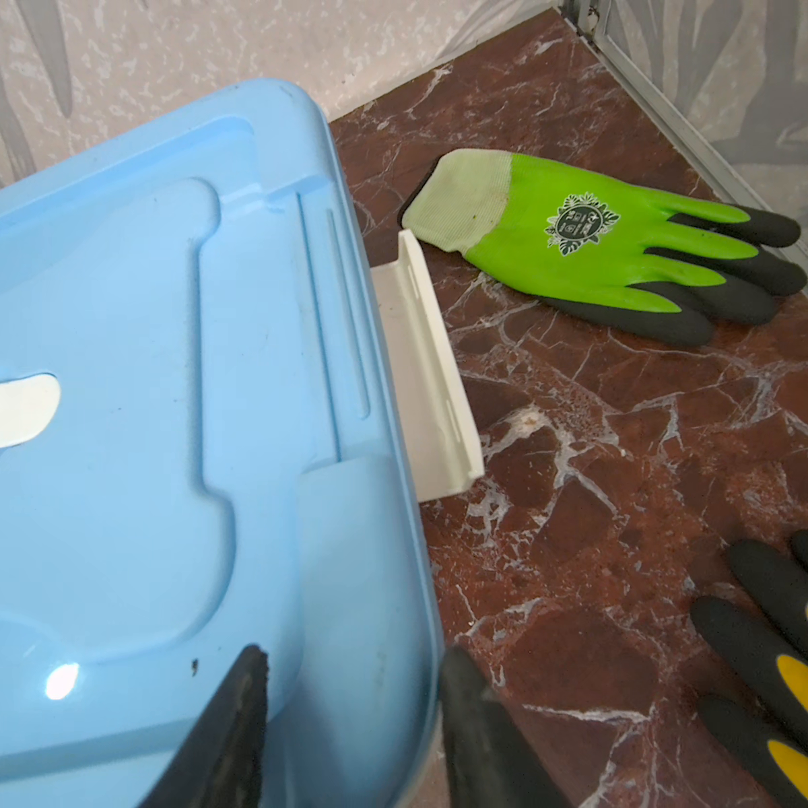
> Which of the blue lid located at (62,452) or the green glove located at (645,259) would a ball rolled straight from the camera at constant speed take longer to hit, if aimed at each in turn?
the green glove
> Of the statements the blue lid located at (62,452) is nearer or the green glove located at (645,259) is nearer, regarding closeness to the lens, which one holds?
the blue lid is nearer
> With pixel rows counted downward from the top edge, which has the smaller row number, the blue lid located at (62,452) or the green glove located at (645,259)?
the green glove
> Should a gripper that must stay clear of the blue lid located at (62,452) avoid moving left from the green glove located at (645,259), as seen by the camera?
yes
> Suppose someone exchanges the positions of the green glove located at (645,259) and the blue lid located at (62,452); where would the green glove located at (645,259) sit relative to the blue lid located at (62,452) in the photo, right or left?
left
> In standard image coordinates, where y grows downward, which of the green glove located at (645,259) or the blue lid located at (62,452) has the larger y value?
the blue lid
